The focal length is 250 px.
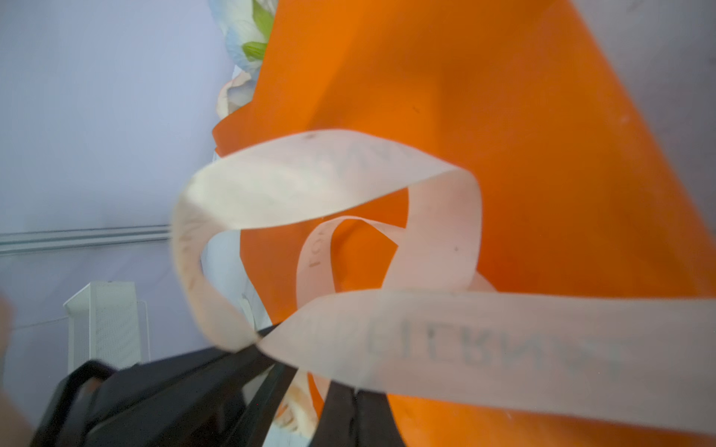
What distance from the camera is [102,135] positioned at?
41.3 centimetres

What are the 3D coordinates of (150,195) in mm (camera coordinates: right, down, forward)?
(-450, -44, 556)

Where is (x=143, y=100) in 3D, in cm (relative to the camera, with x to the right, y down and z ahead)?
(-33.0, -17.1, 39.5)

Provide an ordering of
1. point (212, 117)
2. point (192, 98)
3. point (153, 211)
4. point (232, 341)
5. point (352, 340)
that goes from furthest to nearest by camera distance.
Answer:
point (153, 211) → point (212, 117) → point (192, 98) → point (232, 341) → point (352, 340)

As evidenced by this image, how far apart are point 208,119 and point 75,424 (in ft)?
1.514

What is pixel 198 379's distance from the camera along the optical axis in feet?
0.331

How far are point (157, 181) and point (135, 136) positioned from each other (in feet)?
0.386

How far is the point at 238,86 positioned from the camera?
0.242m

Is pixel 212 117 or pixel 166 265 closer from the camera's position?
pixel 212 117

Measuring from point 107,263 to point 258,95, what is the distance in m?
0.664

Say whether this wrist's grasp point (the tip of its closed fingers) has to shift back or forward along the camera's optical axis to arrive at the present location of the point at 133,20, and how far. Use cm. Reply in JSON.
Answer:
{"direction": "forward", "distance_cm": 22.0}

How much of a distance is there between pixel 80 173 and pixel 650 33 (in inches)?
27.40

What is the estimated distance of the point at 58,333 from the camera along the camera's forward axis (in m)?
0.475

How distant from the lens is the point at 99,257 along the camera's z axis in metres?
0.573

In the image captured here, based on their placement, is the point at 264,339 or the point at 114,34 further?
the point at 114,34

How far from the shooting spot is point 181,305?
0.613m

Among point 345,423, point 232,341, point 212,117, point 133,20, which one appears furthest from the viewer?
point 212,117

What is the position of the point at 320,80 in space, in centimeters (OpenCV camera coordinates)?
(-1.8, -6.9, 13.6)

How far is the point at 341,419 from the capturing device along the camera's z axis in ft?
0.202

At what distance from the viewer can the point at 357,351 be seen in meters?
0.078

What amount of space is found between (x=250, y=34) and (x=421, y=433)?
252 mm

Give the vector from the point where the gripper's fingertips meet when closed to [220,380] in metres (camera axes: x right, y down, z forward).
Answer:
(-0.052, 0.011, 0.007)

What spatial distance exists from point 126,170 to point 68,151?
0.258 feet

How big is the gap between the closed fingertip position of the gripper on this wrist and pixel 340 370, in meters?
0.018

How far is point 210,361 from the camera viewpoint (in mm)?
107

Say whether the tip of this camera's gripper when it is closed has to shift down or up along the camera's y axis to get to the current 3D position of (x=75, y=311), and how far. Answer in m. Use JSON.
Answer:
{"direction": "down", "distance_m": 0.118}
